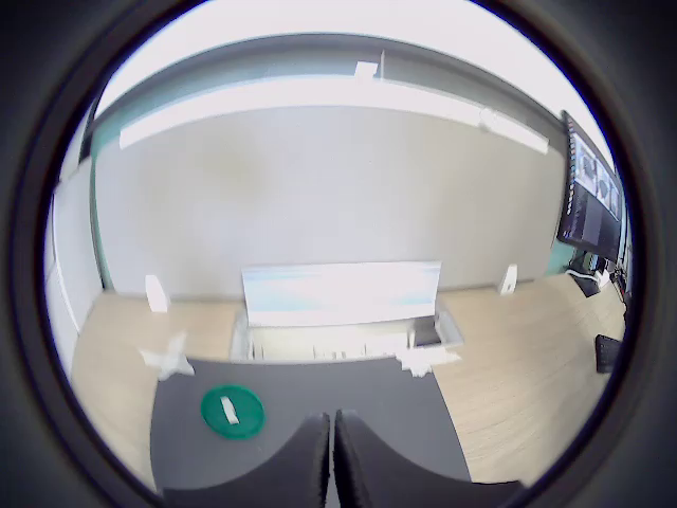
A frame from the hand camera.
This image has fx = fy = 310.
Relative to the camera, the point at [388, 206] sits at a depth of 0.41 m.
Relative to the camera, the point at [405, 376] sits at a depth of 0.36 m.
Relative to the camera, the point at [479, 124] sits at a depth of 0.34 m.
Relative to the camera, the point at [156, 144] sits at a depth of 0.30 m.
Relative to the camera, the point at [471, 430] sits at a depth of 0.26 m.
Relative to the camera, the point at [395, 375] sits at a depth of 0.36 m.
